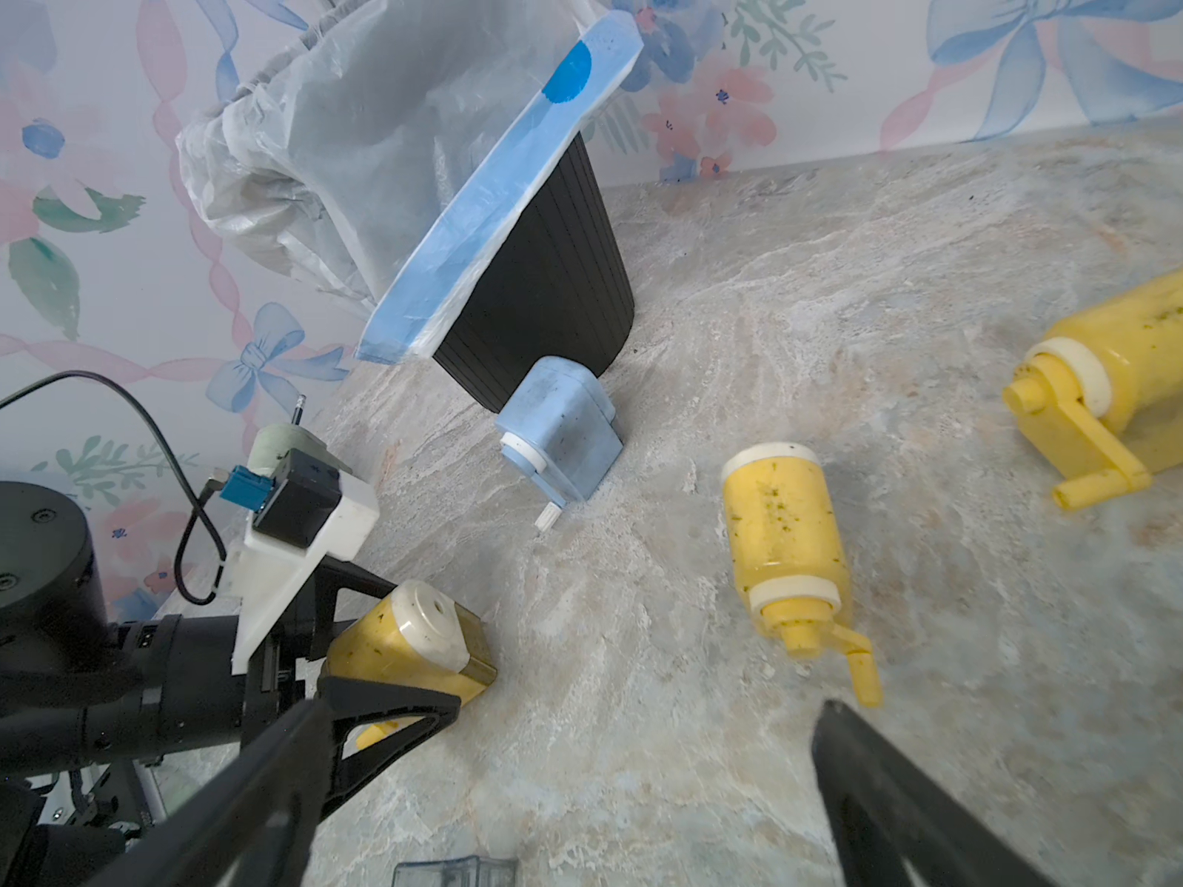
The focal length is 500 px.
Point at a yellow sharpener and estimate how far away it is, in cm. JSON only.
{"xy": [415, 641], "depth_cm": 27.5}
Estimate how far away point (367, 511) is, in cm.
23.3
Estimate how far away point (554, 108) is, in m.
0.262
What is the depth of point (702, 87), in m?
0.502
